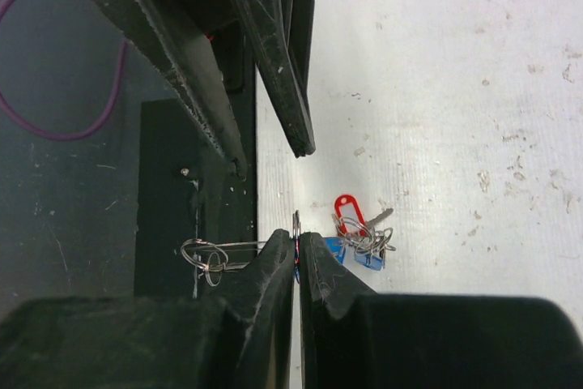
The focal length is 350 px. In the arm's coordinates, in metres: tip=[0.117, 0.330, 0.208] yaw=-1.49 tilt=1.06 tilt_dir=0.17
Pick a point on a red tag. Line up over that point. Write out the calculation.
Red tag: at (347, 210)
Spot straight below the gripper: (332, 248)
Error right in the image ≈ 0.015 m
Error up in the image ≈ 0.038 m
Image right, in the arm's axes = (cos(yaw), sin(yaw)) = (cos(-1.49), sin(-1.49)) = (0.081, -0.997)
Image up, in the arm's axes = (-sin(yaw), cos(yaw)) = (0.997, 0.081)
Move = error right × image right + error up × image up = 0.015 × (0.081, -0.997) + 0.038 × (0.997, 0.081) = (0.039, -0.012) m
New position = tip + move = (0.117, 0.330) + (0.039, -0.012) = (0.156, 0.318) m
Distance to move = √(0.039² + (-0.012)²) = 0.041 m
Already lined up (within 0.02 m)? 0.041 ≥ 0.02, so no
